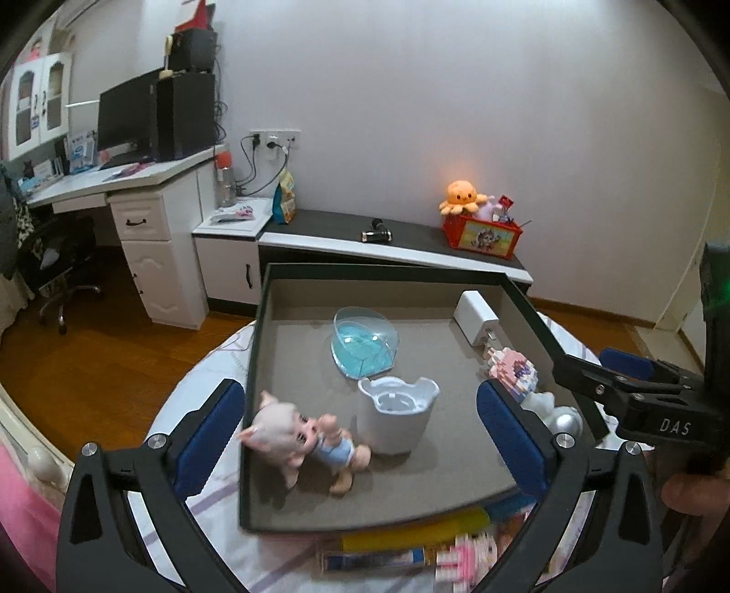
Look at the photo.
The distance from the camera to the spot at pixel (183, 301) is 1.05 m.
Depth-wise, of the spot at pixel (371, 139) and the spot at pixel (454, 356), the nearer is the spot at pixel (454, 356).
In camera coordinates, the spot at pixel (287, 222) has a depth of 1.19 m.
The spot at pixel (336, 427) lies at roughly 0.16 m from the camera.
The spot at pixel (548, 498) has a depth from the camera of 0.04 m.
